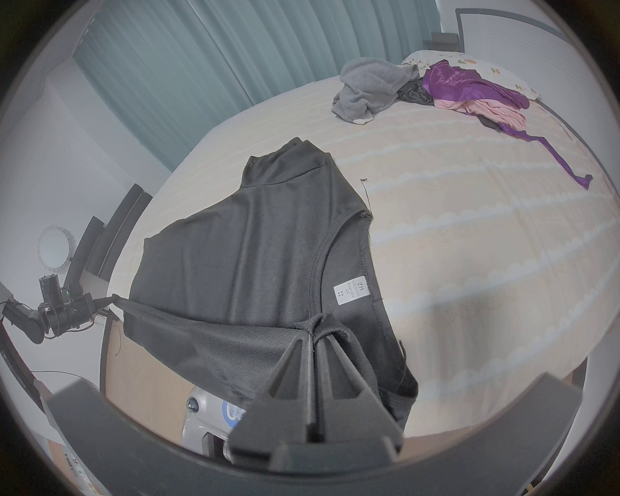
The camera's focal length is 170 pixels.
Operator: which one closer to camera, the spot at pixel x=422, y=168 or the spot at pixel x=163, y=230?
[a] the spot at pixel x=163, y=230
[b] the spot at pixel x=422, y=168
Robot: [b] the spot at pixel x=422, y=168
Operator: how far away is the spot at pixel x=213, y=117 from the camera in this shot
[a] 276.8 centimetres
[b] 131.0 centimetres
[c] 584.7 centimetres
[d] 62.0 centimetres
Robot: [b] 131.0 centimetres
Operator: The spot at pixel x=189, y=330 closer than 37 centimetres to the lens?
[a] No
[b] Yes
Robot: [b] Yes
